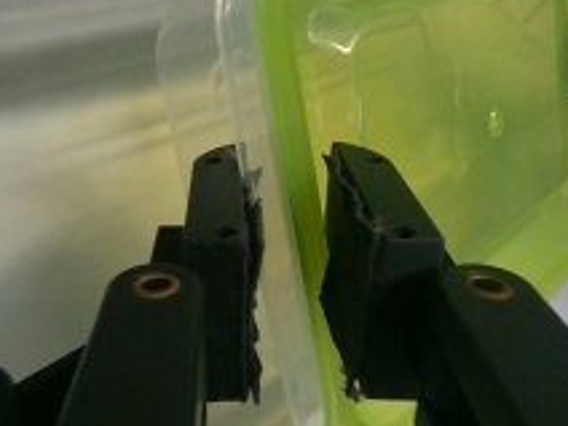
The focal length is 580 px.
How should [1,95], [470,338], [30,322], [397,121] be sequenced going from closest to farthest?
[470,338]
[30,322]
[1,95]
[397,121]

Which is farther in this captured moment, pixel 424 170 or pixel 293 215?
pixel 424 170

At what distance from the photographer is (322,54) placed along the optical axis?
0.13m

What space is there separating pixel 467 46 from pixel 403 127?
0.03 metres

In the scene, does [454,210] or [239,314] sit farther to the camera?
[454,210]

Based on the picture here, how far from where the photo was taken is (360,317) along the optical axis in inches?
3.19

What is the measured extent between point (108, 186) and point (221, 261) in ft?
0.27

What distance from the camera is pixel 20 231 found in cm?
13.3

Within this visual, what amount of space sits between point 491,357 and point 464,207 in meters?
0.14

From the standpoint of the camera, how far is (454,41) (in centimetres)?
17.6

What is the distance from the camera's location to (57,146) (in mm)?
150

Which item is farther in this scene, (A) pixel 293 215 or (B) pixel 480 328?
(A) pixel 293 215

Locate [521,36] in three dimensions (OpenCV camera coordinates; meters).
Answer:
(0.075, -0.056, 0.188)

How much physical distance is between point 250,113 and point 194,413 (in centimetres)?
5.2

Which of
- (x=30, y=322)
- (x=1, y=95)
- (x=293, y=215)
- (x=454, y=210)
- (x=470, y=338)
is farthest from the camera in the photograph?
(x=454, y=210)

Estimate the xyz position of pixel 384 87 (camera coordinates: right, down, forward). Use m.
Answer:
(0.027, -0.035, 0.161)

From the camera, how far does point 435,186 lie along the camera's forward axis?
18.7cm

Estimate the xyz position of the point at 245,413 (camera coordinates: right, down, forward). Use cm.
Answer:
(-1.0, 4.9, 14.5)

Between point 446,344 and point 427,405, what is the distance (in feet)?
0.04

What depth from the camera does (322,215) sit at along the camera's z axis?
98 mm

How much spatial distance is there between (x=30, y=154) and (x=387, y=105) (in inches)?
3.83

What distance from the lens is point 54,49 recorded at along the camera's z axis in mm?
166

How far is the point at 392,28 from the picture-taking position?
0.15 m
